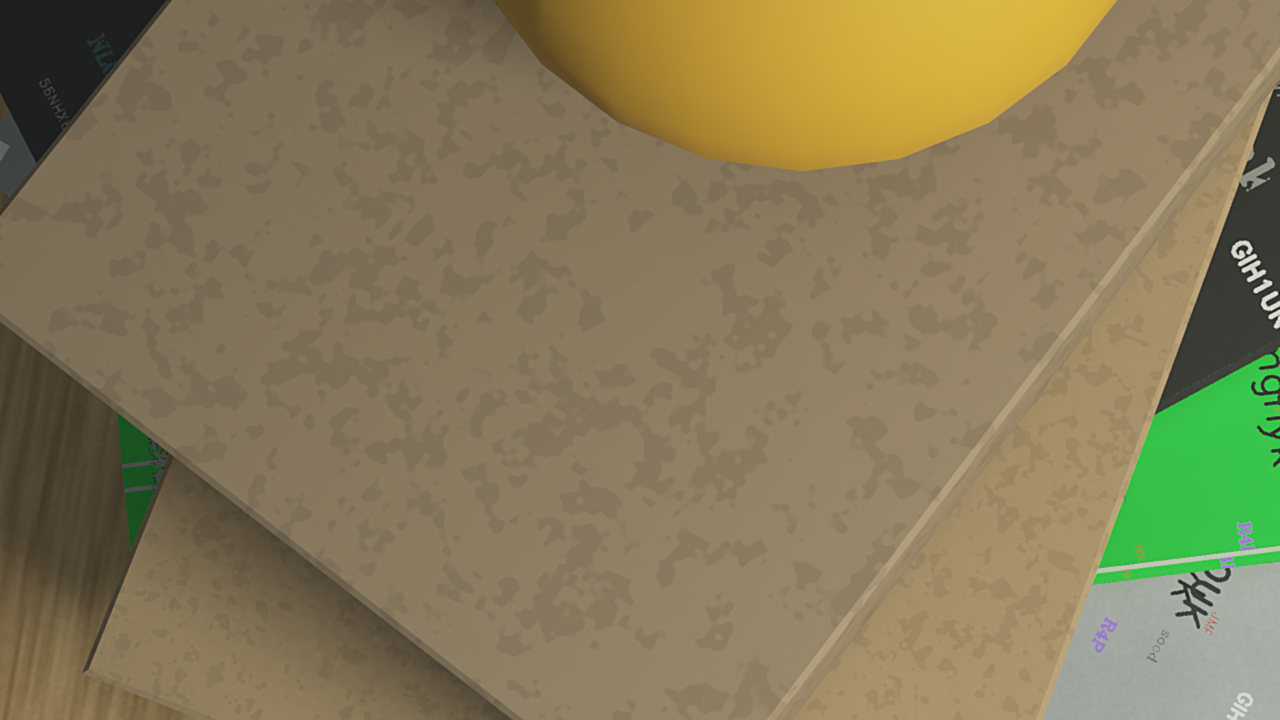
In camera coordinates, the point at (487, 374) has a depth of 43.6 centimetres.
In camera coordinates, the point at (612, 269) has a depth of 43.8 centimetres.
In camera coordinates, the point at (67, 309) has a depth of 44.1 centimetres.
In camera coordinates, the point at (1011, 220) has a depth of 43.6 centimetres.
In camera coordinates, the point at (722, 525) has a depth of 43.2 centimetres.
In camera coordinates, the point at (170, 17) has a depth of 44.5 centimetres.
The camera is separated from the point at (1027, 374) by 43.3 centimetres.
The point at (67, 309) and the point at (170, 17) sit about 3.8 centimetres from each other.
